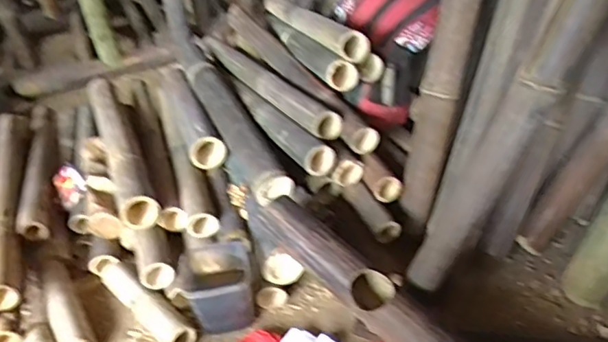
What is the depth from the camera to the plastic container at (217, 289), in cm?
95.2
